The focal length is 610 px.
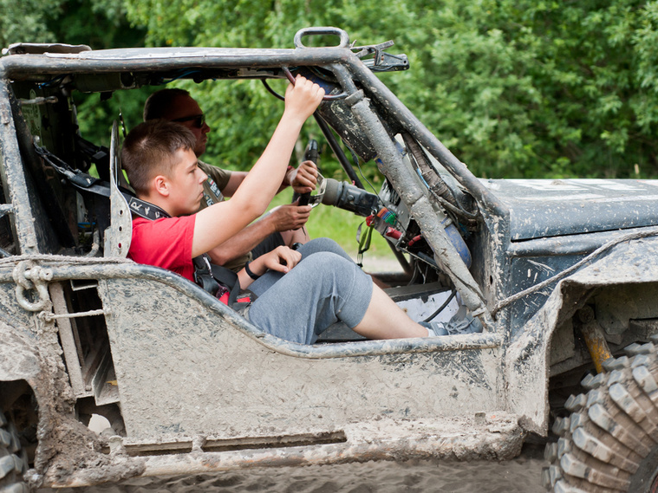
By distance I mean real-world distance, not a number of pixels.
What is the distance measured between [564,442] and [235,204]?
135 cm

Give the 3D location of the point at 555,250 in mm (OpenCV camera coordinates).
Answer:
(769, 15, 2068)

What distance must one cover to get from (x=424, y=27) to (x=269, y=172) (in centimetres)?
611

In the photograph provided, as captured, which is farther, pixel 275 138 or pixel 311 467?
pixel 311 467

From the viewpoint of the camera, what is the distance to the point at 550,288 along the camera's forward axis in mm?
2074

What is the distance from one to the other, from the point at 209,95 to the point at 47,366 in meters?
7.34

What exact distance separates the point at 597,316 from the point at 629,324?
0.17 metres

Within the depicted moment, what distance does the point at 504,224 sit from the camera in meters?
2.07

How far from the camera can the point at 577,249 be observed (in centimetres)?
208

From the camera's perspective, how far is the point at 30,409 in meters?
2.41

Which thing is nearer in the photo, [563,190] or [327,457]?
[327,457]

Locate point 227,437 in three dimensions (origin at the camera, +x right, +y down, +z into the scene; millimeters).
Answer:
(-342, 644, 2078)

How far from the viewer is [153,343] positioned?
78.7 inches

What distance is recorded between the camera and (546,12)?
785 centimetres

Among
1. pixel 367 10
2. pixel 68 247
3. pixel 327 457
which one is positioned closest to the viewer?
pixel 327 457

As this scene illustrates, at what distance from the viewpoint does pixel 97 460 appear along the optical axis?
6.71 ft

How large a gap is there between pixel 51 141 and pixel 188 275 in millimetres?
925

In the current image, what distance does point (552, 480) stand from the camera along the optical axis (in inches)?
77.9

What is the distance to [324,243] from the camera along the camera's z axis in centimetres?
305

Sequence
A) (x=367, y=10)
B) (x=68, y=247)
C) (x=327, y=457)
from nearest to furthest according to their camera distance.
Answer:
(x=327, y=457) < (x=68, y=247) < (x=367, y=10)

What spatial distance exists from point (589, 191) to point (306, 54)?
1351mm

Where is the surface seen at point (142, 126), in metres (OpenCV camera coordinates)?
(-0.78, -0.50, 2.57)

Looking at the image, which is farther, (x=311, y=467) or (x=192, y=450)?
(x=311, y=467)
